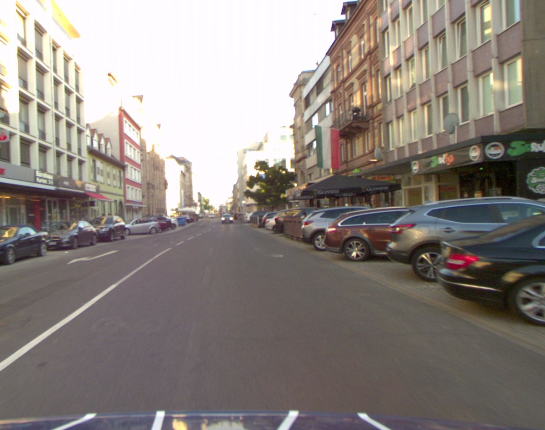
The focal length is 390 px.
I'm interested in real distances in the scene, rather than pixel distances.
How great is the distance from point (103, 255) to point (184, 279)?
24.5 feet

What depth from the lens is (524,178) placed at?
15.5 meters

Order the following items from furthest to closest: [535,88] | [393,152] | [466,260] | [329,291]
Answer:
1. [393,152]
2. [535,88]
3. [329,291]
4. [466,260]

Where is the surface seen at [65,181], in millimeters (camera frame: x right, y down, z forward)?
(-14860, -2416, 25460)

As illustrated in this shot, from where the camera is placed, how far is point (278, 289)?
8.81 meters

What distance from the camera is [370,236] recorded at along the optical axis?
12179mm

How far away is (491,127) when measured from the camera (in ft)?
59.6

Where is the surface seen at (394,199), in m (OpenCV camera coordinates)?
(7.01, -0.97, 28.07)

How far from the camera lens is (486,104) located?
62.3ft

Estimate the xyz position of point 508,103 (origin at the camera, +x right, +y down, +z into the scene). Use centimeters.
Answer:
(810, -409, 1756)

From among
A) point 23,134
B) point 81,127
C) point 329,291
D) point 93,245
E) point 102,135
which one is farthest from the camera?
point 102,135

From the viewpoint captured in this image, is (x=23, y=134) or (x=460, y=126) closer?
(x=460, y=126)

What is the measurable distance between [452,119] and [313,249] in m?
7.46

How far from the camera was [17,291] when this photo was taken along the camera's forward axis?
25.8ft

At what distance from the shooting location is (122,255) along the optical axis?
1548cm

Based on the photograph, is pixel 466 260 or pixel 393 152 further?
pixel 393 152

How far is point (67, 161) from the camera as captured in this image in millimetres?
28517

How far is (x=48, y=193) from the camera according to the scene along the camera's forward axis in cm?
2470

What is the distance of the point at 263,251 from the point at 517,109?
32.9ft

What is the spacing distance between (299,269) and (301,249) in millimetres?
5903

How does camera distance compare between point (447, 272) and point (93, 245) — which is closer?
point (447, 272)

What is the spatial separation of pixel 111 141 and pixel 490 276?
4612cm

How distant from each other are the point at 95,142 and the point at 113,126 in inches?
352
